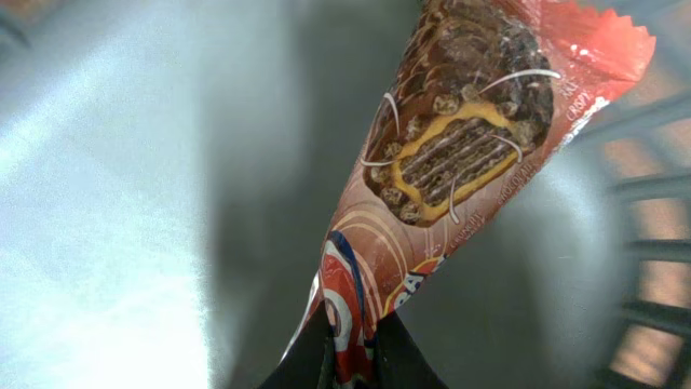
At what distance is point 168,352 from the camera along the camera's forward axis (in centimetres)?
11.5

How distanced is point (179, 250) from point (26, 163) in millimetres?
53

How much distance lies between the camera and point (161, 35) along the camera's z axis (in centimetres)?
11.9

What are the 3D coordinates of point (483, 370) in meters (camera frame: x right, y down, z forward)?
(0.053, 0.068, 0.136)

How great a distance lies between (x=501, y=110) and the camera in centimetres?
7.6

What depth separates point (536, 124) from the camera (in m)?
0.076

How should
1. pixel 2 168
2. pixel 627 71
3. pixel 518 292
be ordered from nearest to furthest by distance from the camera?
pixel 627 71 → pixel 2 168 → pixel 518 292

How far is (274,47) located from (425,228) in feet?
0.299

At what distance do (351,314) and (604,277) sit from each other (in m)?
0.128

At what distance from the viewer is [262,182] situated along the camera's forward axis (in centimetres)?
12.5

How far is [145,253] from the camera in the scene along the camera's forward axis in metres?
0.116

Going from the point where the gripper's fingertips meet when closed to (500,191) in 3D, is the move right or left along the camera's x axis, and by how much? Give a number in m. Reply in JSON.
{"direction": "right", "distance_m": 0.035}

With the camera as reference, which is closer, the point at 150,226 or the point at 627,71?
the point at 627,71

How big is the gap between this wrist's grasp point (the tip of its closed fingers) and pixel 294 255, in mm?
38

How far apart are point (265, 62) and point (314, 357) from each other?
0.337ft

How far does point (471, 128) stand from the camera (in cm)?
7.7

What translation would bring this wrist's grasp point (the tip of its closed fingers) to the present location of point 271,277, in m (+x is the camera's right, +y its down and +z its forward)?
(-0.026, -0.005, 0.029)

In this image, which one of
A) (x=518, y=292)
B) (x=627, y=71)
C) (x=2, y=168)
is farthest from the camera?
(x=518, y=292)

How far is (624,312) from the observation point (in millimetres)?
142

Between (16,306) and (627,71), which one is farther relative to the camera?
(16,306)

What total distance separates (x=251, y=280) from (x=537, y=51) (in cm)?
10.8

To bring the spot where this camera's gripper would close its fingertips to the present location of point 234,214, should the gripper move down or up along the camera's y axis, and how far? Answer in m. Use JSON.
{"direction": "up", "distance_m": 0.027}

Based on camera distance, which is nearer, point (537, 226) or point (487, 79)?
point (487, 79)

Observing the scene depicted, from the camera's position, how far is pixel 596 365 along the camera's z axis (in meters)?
0.138

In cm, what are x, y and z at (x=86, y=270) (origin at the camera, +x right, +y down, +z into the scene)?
(-8.4, 2.5, 11.2)

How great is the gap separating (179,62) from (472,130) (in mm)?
101

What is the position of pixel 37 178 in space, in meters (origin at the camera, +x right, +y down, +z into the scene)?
(-0.098, -0.005, 0.110)
